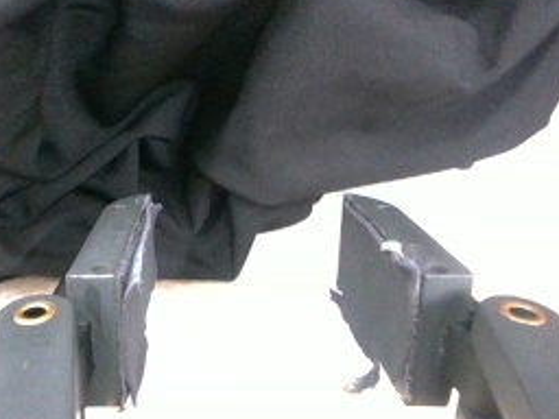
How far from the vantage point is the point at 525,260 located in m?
0.182

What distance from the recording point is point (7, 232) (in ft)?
0.381

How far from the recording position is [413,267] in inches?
2.99

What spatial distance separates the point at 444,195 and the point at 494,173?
0.087 feet

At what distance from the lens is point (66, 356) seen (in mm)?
56

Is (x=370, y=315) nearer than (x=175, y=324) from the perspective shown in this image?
Yes

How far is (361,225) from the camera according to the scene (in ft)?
0.299

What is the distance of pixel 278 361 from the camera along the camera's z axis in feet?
0.466

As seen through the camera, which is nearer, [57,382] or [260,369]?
[57,382]

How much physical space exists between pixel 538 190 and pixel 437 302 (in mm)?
147

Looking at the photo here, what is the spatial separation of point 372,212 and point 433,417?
0.257 feet

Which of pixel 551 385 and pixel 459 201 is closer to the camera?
pixel 551 385

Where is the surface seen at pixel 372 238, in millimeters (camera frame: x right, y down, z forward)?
(16, 5, 87)

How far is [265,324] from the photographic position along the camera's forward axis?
0.146m

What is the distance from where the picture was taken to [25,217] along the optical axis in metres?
0.115

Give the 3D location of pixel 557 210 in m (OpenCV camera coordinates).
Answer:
(0.104, 0.000, 0.197)
